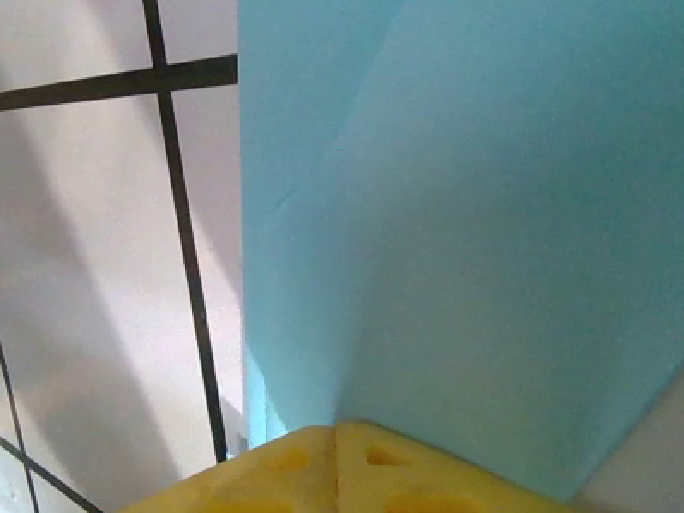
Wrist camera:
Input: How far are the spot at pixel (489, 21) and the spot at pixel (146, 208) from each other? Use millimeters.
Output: I get 71 mm.
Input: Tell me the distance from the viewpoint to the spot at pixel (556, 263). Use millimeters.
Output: It's 67 mm away.
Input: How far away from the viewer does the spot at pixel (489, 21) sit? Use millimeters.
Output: Somewhere near 64 mm.
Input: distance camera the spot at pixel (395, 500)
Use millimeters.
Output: It's 73 mm away.
